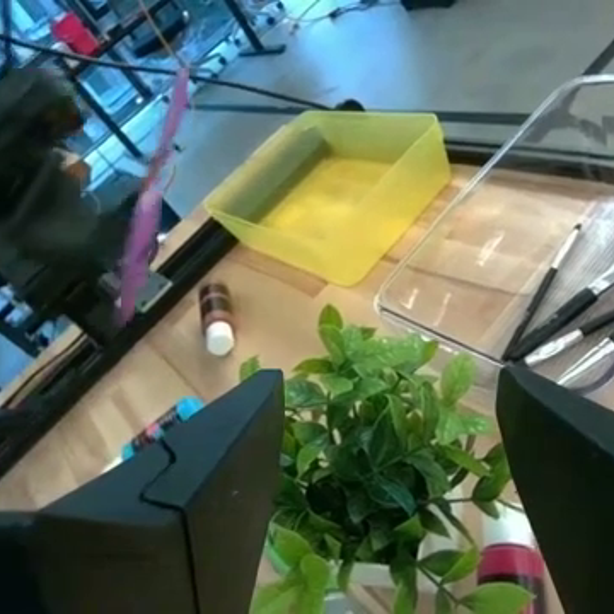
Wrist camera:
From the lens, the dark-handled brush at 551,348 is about 0.369 meters away.
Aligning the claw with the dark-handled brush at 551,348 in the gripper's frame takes 0.124 meters to the right and 0.103 meters down.
